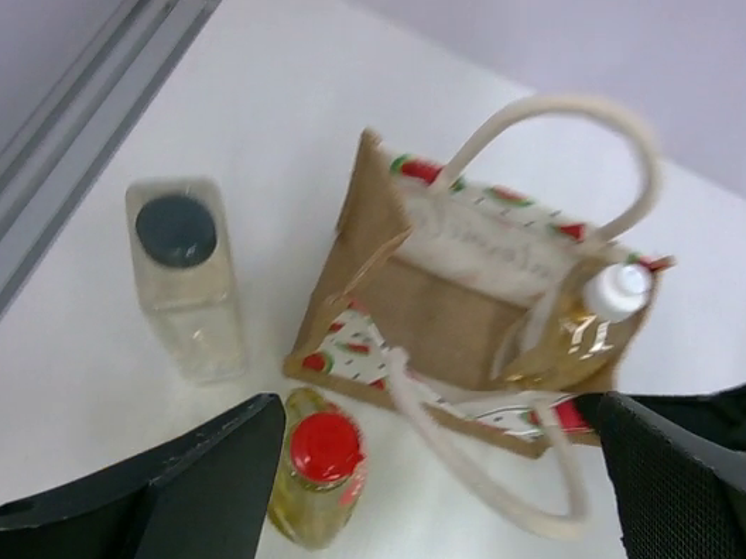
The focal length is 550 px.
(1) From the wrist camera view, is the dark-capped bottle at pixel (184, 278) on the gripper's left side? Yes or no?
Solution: yes
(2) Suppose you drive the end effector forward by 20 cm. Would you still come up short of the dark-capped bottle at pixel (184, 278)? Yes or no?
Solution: no
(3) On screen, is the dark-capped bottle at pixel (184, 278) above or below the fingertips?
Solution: above
